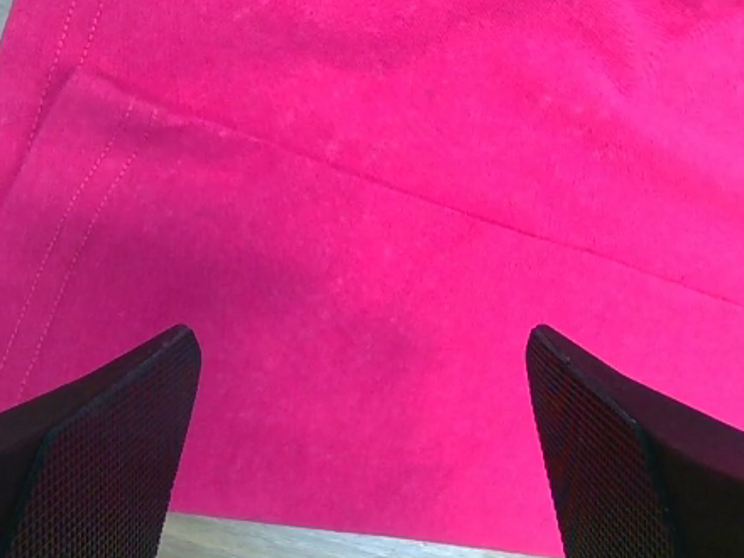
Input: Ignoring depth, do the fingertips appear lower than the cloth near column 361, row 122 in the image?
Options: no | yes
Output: yes
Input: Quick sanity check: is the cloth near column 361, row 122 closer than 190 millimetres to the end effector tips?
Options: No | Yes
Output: Yes
